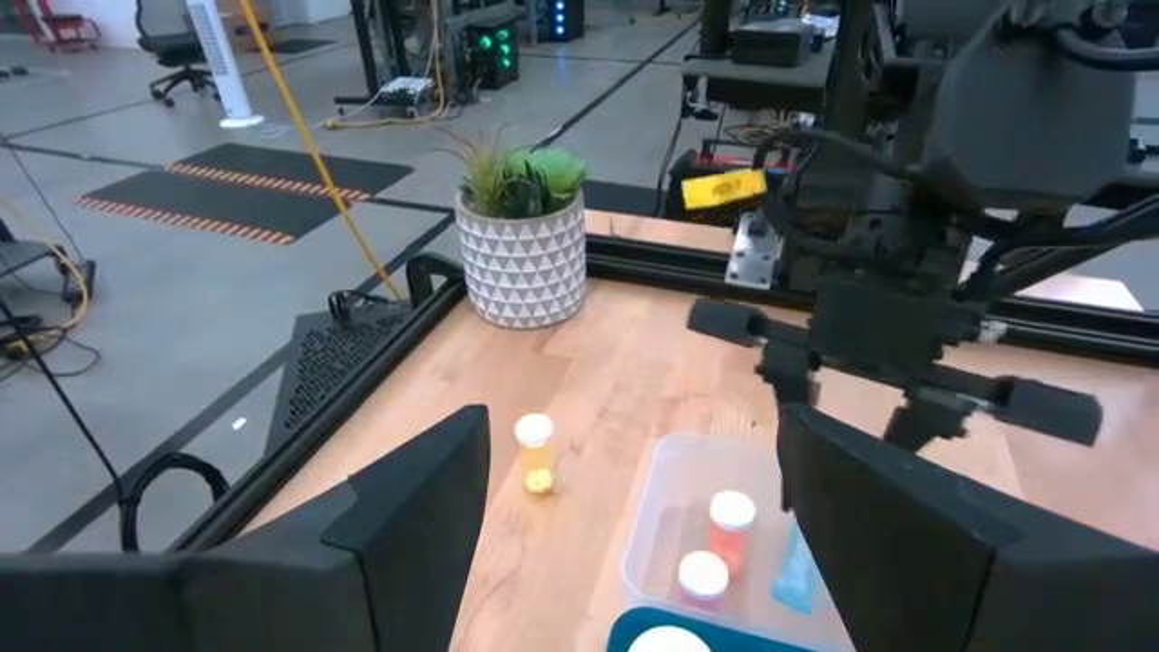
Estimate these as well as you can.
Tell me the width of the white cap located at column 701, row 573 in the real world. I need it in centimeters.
2.8

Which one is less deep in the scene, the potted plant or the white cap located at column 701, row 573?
white cap

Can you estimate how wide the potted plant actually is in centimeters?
12.2

